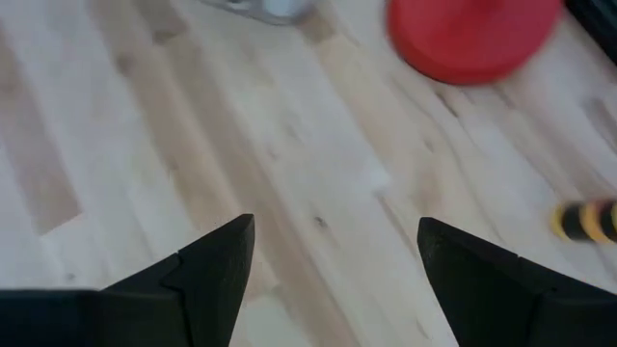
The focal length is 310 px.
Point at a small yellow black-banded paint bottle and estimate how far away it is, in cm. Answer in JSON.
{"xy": [583, 221], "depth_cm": 22.9}
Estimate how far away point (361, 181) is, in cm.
28.0
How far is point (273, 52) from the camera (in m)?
0.306
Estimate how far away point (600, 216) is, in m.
0.217
